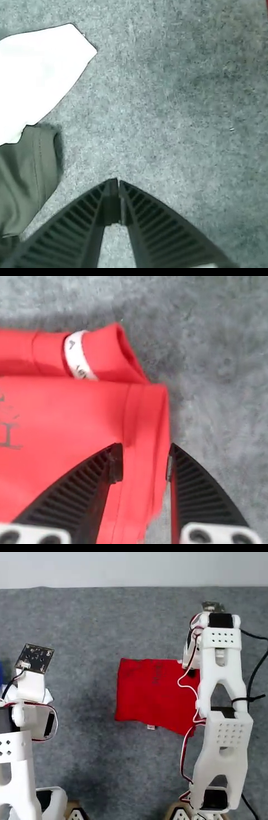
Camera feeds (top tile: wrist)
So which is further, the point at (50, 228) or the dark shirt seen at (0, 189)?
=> The dark shirt seen at (0, 189)
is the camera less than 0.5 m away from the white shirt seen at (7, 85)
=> Yes
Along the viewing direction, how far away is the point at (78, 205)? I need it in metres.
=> Approx. 0.110 m
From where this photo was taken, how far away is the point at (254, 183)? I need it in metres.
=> Approx. 0.229 m
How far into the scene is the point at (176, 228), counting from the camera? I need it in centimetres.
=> Approx. 9.5 cm
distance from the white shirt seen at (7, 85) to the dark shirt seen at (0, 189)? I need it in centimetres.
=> Approx. 8.1 cm
